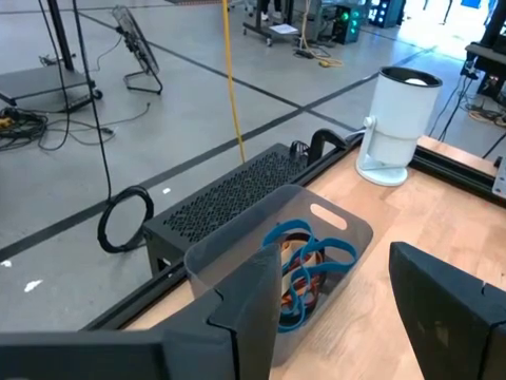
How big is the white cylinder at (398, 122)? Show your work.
Physical size ≈ 17.1 cm
Edges: (388, 165), (412, 70)
Size in pixels = √((412 − 388)² + (165 − 70)²) = 98 px
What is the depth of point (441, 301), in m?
0.073
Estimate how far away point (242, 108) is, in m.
2.785
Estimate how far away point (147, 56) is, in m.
2.672
